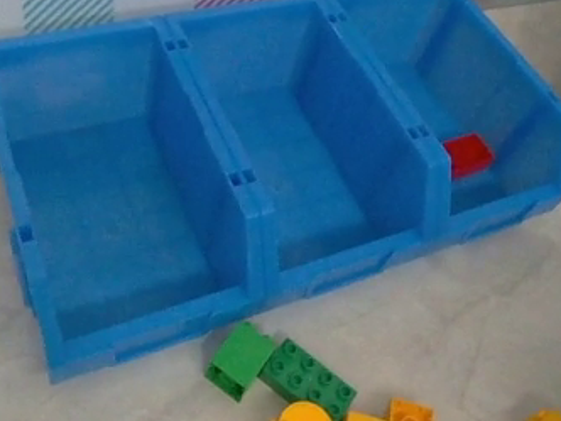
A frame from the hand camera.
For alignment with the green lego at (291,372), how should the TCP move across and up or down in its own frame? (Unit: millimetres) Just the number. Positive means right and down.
(33, 296)
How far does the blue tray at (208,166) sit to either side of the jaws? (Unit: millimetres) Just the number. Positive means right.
-27
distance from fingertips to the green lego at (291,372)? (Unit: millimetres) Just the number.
410
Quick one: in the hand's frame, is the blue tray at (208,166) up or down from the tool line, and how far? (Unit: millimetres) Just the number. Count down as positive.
170
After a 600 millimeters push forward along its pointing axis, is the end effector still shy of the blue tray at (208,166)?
no
